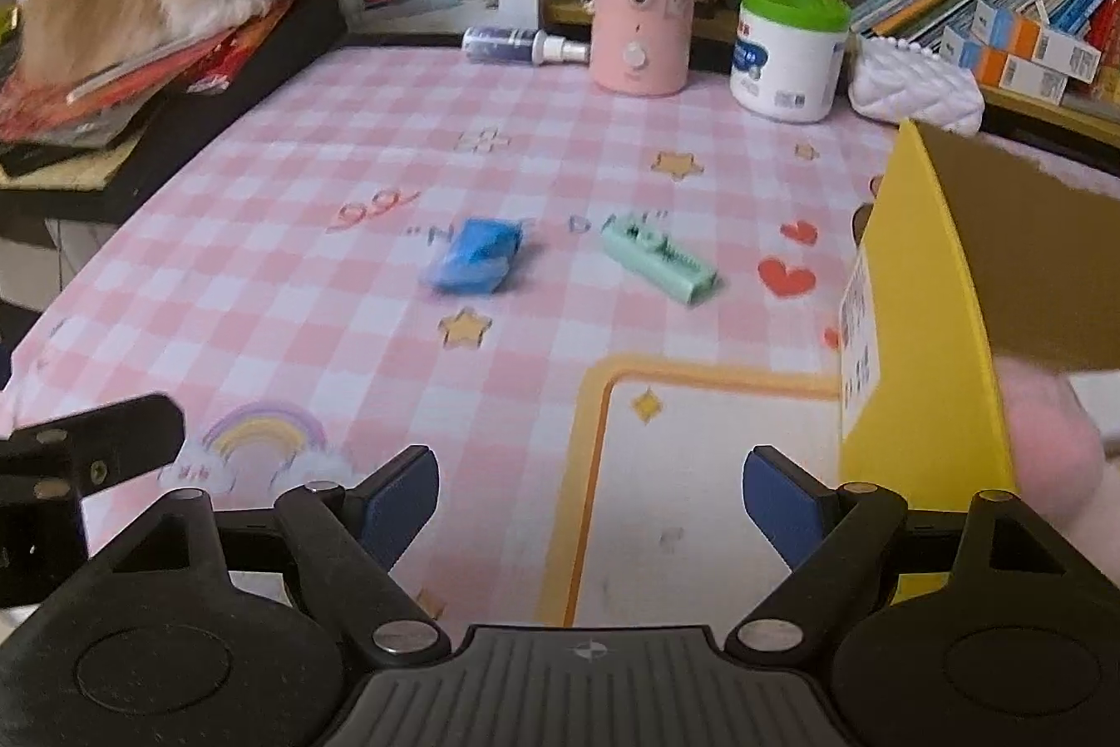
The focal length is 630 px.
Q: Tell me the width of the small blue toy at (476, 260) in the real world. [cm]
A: 4.9cm
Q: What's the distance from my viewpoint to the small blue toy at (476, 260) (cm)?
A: 31.2cm
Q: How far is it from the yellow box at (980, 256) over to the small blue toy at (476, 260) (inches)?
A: 10.1in
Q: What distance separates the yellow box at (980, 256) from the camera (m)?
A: 0.267m
